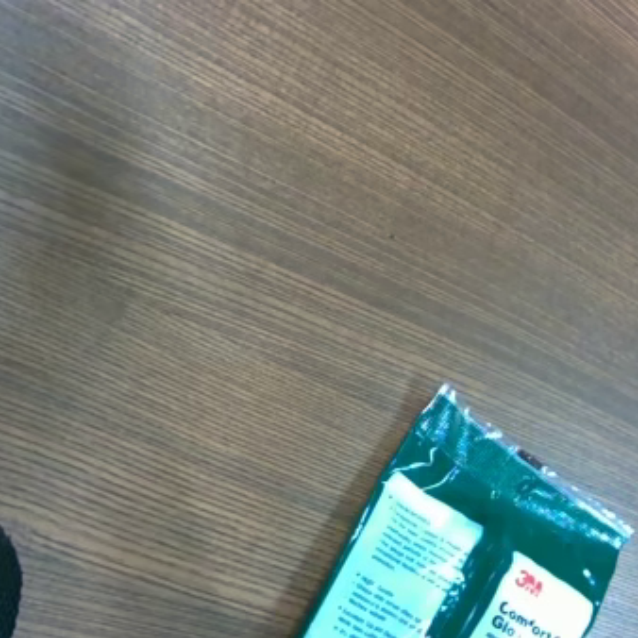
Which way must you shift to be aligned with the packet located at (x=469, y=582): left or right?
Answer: Right.
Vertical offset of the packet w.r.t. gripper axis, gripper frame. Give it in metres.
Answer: 0.145 m down.
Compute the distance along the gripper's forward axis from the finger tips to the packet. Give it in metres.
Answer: 0.128 m.
